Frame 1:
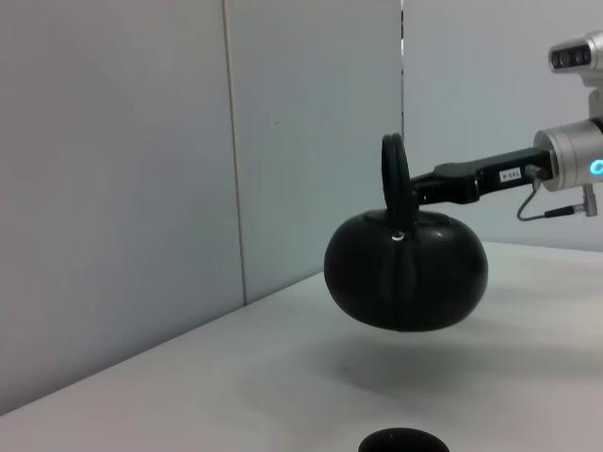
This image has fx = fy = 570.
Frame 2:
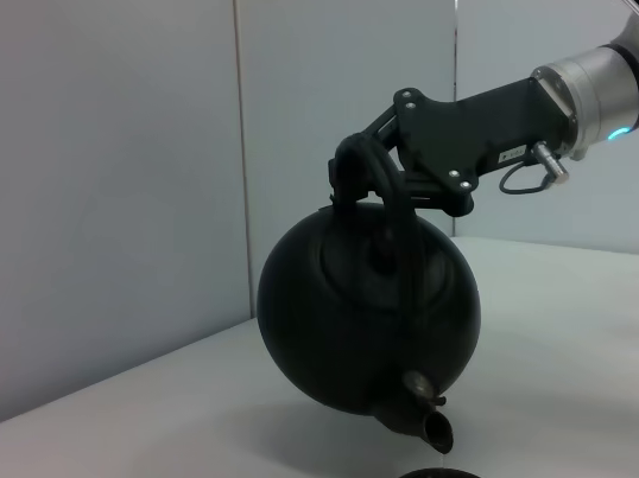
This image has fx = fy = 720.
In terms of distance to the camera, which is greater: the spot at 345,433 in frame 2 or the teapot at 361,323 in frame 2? The spot at 345,433 in frame 2.
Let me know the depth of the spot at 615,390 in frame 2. 493 millimeters.
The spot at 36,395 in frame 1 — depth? 488 millimeters.
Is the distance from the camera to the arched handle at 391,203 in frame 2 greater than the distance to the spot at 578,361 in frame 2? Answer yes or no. No.
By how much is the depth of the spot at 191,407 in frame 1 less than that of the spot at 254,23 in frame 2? 188 millimeters.
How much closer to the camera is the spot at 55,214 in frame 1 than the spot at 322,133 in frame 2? 242 millimeters.
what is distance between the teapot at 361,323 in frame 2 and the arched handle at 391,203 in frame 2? 61 millimeters.
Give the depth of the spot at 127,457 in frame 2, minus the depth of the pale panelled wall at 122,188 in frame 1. -96 millimeters.
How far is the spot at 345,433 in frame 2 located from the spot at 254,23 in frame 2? 368 millimeters.
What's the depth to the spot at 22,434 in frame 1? 424 millimeters.
